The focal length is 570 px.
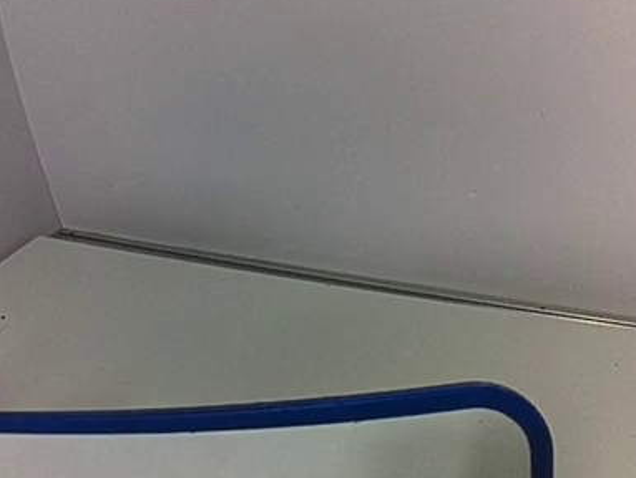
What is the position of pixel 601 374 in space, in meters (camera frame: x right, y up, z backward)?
(0.219, -0.104, -0.397)

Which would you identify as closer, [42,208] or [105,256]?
[105,256]

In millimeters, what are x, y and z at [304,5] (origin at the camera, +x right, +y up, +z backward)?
(-13, 210, -487)

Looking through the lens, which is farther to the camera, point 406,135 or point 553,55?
point 406,135

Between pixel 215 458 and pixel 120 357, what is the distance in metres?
0.397

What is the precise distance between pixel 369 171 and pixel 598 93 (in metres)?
0.226

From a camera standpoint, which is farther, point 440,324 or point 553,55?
point 440,324

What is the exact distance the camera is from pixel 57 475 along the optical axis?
145mm

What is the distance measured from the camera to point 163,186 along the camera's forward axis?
0.687m

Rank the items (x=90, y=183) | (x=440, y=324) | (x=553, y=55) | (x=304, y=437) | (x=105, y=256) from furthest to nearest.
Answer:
(x=90, y=183) > (x=105, y=256) > (x=440, y=324) > (x=553, y=55) > (x=304, y=437)

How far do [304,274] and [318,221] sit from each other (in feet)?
0.200

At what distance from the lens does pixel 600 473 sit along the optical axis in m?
0.319

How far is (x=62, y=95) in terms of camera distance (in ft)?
2.279

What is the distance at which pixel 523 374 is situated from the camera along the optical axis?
41.3 cm

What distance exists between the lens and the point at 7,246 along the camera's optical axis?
0.754 m

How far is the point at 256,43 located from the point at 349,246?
0.227m

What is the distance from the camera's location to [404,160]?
1.705 ft

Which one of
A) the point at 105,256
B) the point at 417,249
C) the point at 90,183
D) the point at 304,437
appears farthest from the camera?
the point at 90,183

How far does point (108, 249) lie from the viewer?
2.297 ft

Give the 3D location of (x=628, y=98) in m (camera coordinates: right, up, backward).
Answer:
(0.244, 0.112, -0.398)

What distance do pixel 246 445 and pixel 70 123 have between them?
68.6cm

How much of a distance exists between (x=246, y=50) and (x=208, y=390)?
32.0 cm

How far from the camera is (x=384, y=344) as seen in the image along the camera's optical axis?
46.9cm
